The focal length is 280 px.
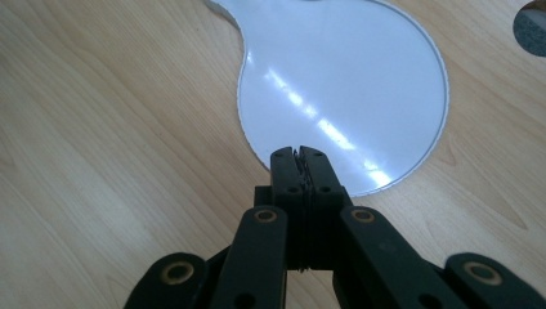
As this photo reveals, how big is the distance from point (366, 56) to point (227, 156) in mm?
145

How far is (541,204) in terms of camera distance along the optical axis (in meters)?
0.220

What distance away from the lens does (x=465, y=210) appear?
0.224 metres

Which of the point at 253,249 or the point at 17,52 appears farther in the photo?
the point at 17,52

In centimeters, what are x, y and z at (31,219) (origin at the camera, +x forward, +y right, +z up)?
(25.8, -22.4, -6.0)

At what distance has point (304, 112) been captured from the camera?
0.231 m

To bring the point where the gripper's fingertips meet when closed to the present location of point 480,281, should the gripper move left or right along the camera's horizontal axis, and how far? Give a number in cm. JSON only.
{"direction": "right", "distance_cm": 3.0}

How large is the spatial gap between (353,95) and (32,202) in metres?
0.307

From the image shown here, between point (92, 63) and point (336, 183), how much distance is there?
0.903ft

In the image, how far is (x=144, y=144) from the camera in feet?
0.827

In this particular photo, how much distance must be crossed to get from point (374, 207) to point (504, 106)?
0.135 m

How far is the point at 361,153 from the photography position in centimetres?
22.4

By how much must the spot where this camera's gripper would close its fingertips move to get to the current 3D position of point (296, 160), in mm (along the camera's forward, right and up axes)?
(7, 2, 6)

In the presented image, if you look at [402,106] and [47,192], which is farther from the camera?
[47,192]

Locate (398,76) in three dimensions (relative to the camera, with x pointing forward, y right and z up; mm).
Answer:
(227, 103, 64)

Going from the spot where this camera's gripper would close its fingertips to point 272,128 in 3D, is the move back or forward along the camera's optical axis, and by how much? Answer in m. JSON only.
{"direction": "forward", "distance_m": 0.118}

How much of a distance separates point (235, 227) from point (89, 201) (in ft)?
0.450

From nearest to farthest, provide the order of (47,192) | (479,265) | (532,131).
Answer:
1. (479,265)
2. (532,131)
3. (47,192)

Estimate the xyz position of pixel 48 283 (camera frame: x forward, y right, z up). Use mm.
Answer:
(252, -203, -117)

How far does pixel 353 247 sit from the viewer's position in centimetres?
6.4

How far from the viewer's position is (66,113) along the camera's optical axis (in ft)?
0.859

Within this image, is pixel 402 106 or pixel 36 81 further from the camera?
pixel 36 81

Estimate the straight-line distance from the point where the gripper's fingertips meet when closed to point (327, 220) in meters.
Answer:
0.033

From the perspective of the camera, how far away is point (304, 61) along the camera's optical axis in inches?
9.24

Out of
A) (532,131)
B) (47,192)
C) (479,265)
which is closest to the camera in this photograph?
(479,265)

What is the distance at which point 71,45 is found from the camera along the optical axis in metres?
0.266

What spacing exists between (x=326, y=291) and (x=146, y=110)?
0.223 meters
